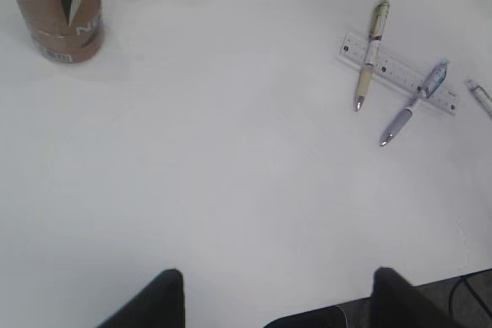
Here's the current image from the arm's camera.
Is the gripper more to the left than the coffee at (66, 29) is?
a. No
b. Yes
a. No
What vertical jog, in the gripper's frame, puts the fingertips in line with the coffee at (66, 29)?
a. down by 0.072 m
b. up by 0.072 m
b. up by 0.072 m
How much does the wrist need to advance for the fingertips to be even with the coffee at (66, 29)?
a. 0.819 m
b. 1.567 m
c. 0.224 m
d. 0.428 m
c. 0.224 m
